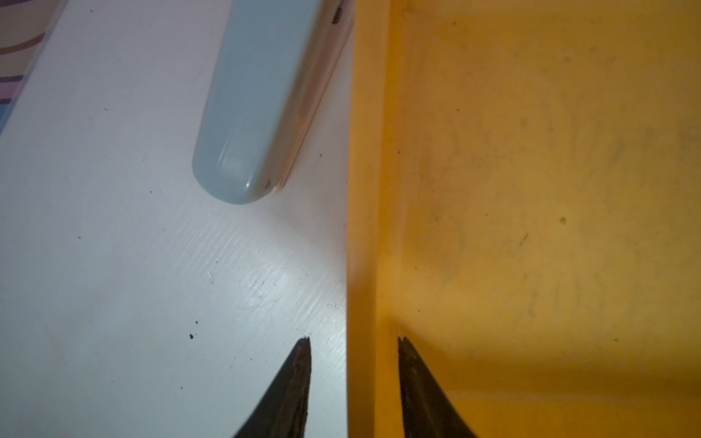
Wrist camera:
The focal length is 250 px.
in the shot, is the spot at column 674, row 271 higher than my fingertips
yes
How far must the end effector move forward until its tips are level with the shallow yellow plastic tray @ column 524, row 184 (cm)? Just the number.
5.8
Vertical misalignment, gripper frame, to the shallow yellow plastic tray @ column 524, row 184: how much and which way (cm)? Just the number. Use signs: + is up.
4.4
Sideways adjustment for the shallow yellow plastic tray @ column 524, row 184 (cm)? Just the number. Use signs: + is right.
9.0
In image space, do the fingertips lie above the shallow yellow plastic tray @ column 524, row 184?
no
